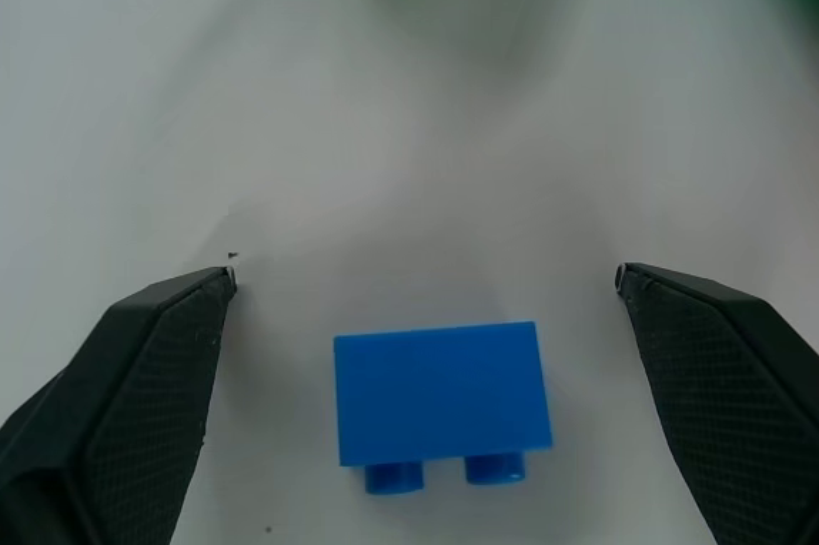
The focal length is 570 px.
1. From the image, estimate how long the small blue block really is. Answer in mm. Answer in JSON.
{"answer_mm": 29}
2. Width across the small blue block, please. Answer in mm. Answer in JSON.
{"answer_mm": 18}
